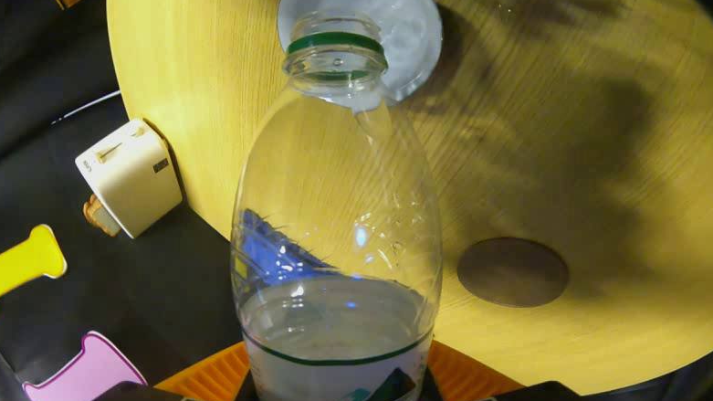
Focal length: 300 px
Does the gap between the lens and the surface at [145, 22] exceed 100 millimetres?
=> Yes.
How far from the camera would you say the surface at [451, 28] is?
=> 120 millimetres.
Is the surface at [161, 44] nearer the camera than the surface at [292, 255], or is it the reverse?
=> The surface at [292, 255].
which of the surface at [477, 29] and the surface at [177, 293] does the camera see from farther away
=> The surface at [177, 293].
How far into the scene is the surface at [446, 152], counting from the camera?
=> 178 millimetres.
